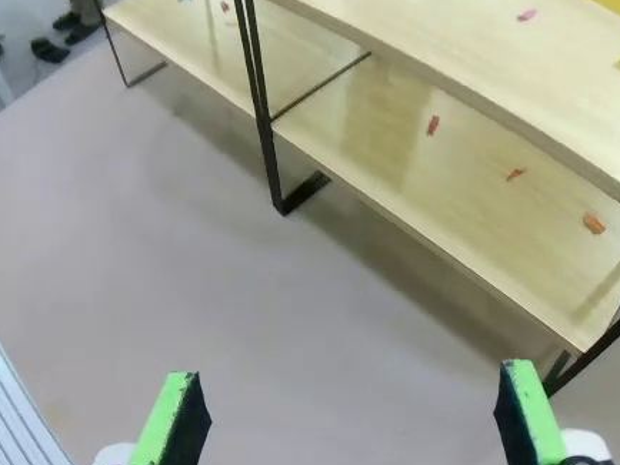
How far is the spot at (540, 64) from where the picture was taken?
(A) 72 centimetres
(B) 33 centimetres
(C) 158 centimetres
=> (B) 33 centimetres
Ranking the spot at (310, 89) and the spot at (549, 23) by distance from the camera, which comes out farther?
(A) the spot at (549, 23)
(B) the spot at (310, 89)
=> (B) the spot at (310, 89)
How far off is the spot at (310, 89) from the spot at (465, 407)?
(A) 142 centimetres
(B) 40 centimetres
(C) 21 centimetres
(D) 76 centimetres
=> (B) 40 centimetres
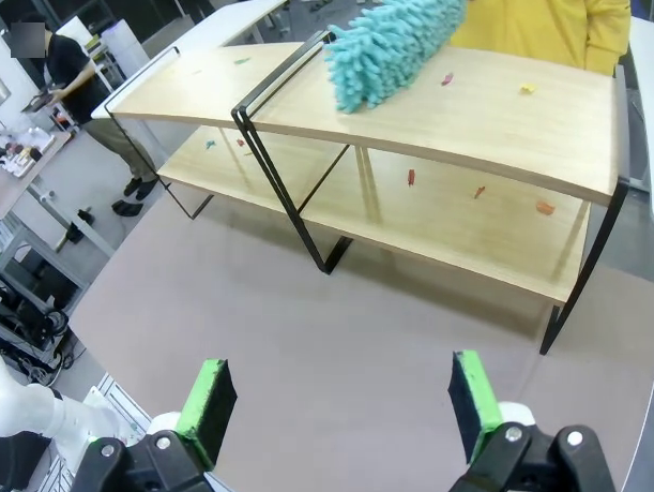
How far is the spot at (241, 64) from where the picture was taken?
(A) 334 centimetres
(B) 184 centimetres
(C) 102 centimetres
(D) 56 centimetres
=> (D) 56 centimetres
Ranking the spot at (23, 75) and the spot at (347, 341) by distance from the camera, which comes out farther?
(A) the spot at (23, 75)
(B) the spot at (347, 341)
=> (A) the spot at (23, 75)
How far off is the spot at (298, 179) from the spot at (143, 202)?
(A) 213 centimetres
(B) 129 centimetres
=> (A) 213 centimetres
